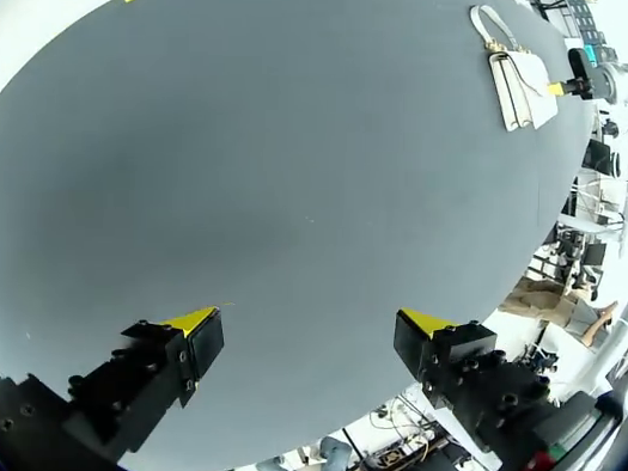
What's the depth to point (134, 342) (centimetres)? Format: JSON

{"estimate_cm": 6.4}

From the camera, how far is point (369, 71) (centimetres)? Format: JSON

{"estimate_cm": 21.3}

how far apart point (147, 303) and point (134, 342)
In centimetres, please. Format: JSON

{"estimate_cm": 17.0}

